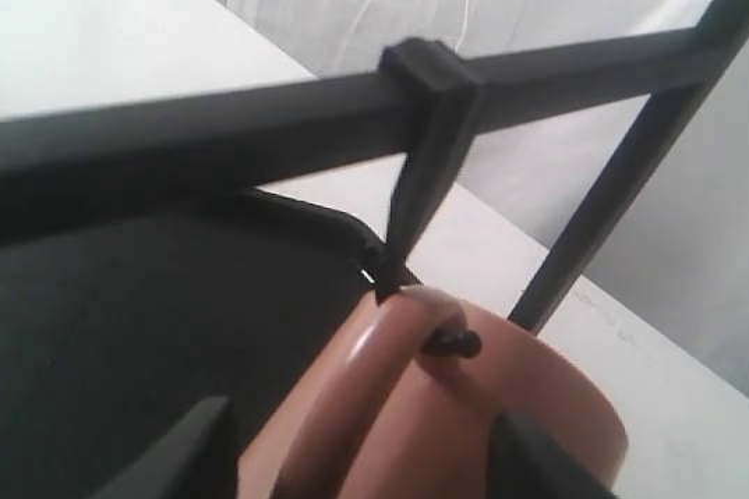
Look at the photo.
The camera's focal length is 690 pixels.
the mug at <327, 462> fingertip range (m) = 0.012
